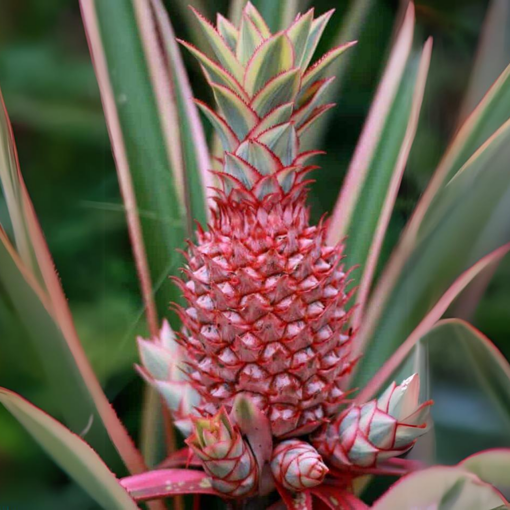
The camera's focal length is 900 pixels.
est. distance the green leaf at (386, 176) to the small pineapple bud at (376, 428) (m):
0.15
est. distance the variegated leaf at (220, 47) to the pineapple crown at (264, 99) (m):
0.03
est. distance the pink leaf at (167, 483) to the spot at pixel (351, 33) (m):
0.26
est. distance the spot at pixel (202, 322) to the spot at pixel (141, 71) (m):
0.15
